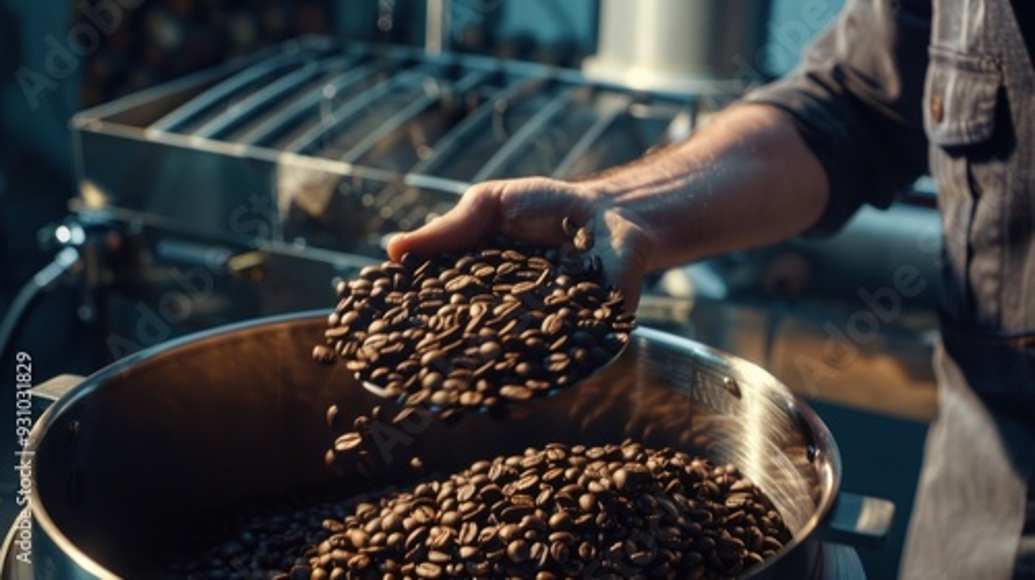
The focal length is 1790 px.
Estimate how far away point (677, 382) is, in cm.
94.2
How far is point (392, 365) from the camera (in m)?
0.934
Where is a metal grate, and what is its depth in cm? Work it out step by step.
Location: (352, 143)
Endpoints: (79, 168), (694, 106)
Apparent span = √((694 - 79)² + (168 - 106)²) = 618 px
True span ≈ 48.0 cm
Depth = focal length × true span / apparent span = 1790 × 48.0 / 618 = 139.0 cm
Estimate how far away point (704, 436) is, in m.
0.952
